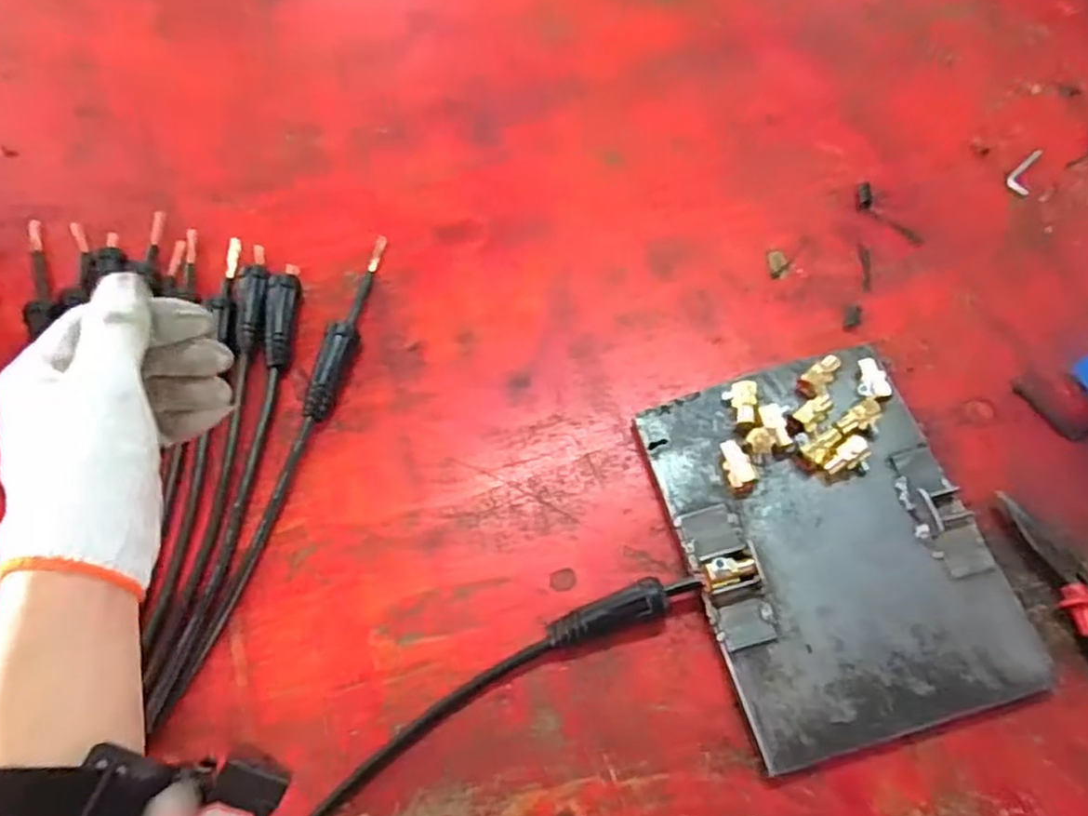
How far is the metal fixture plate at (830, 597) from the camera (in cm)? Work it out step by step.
Edges: (774, 368), (915, 735)
Physical size ≈ 27.0 cm
Apparent size = √((915 − 774)² + (735 − 368)²) = 393 px
Focal length ≈ 720 px
Depth = focal length × physical size ÷ apparent size = 720 × 27.0 ÷ 393 = 49.5 cm
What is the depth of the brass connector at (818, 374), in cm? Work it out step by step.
Edges: (799, 396), (841, 359)
Physical size ≈ 4.1 cm
Apparent size = √((841 − 799)² + (396 − 359)²) = 56 px
Depth = focal length × physical size ÷ apparent size = 720 × 4.1 ÷ 56 = 52.7 cm
